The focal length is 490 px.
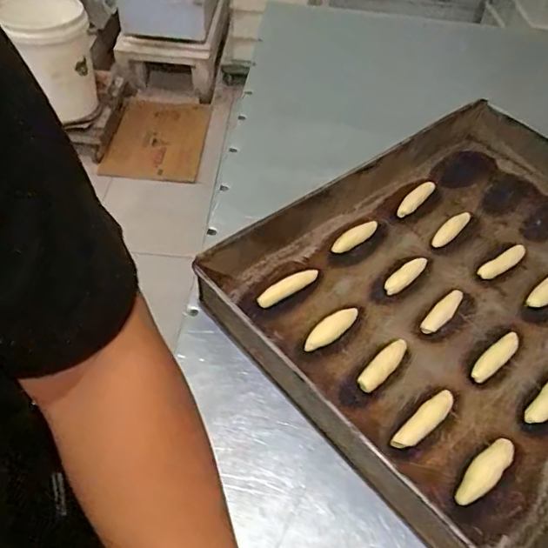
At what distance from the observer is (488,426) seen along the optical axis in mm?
429

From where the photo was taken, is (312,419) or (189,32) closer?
(312,419)

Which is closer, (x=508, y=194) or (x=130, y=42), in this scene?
(x=508, y=194)

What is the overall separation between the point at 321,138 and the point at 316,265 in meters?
1.13

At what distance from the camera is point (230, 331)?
18.93 inches

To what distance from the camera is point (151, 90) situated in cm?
224.7

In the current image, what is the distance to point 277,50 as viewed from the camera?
147.2 cm

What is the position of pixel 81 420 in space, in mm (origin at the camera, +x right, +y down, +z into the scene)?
(-104, 79, 266)

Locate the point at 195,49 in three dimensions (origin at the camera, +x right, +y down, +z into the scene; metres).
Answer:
(-0.337, -0.962, 2.097)

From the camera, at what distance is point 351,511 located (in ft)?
1.25

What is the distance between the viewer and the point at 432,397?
1.460 feet

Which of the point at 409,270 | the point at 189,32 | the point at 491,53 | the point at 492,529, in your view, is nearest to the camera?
the point at 492,529

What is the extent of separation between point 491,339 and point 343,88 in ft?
3.25

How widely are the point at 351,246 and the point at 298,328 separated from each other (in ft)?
0.43

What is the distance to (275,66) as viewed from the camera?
1.52 metres

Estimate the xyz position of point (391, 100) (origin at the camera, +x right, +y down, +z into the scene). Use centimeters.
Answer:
(30.8, -45.4, 128.2)

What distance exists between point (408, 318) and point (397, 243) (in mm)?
108

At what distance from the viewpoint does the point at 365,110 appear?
1.36 m

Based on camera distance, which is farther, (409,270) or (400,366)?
(409,270)

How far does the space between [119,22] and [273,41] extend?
0.98 meters

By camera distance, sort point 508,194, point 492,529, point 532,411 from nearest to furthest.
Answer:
point 492,529, point 532,411, point 508,194

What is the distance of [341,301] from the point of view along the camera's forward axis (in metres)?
0.51

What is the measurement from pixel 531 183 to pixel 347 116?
0.83 meters
